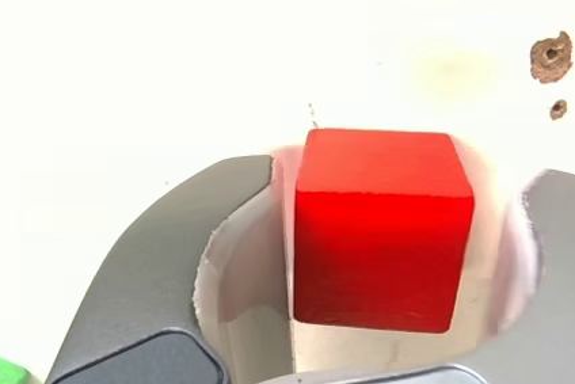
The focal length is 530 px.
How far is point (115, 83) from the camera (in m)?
0.156
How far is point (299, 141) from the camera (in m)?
0.157
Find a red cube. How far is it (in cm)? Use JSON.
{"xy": [384, 197], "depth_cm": 11.8}
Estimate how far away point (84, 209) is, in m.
0.180
